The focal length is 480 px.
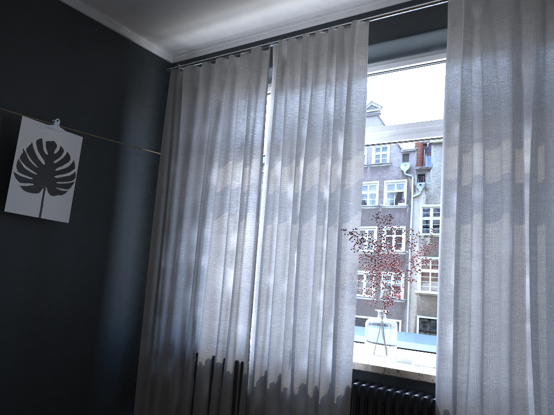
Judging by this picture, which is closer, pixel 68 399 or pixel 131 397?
pixel 68 399

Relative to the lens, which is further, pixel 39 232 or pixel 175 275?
pixel 175 275

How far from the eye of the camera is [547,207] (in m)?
2.11

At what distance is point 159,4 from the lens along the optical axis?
3.17 meters

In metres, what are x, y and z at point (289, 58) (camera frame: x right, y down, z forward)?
(0.08, -0.98, 3.00)

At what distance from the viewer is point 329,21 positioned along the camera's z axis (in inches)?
123

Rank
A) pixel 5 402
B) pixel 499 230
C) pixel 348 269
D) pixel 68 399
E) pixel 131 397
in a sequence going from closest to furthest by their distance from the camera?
pixel 499 230 → pixel 348 269 → pixel 5 402 → pixel 68 399 → pixel 131 397

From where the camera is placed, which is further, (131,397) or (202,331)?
(131,397)

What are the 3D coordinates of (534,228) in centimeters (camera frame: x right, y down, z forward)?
(113, 6, 210)

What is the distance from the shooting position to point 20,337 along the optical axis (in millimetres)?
2871

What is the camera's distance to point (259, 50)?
317 centimetres

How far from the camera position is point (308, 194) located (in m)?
2.79

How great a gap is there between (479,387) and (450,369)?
0.45ft

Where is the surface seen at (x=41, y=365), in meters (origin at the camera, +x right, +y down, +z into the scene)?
(-1.46, 0.93, 2.98)

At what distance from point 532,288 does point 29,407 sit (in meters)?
2.87

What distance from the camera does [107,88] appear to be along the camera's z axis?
3.41 metres

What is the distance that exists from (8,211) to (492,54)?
8.87 feet

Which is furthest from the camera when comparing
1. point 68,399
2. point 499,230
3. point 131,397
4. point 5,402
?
point 131,397

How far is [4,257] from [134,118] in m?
1.37

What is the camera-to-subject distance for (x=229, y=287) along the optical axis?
3.07 metres

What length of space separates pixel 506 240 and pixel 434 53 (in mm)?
1310

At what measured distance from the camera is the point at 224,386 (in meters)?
2.91

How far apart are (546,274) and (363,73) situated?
1.43m
